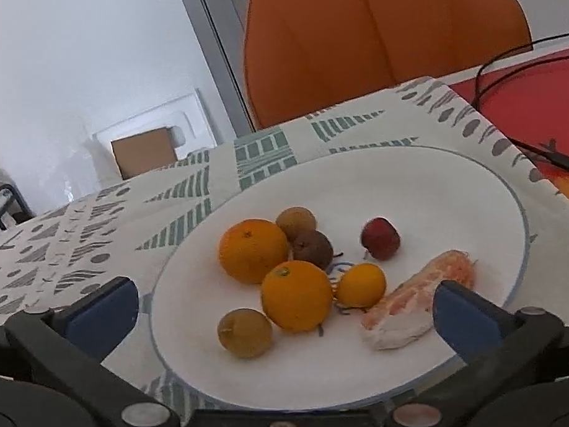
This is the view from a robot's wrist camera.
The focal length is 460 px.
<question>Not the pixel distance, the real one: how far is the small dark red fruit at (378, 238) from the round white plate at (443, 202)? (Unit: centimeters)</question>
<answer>about 5cm</answer>
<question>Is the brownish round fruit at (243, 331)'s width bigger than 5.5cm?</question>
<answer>no</answer>
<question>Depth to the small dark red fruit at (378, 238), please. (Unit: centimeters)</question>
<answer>about 25cm</answer>
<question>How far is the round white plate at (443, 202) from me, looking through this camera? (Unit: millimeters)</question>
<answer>about 265mm</answer>
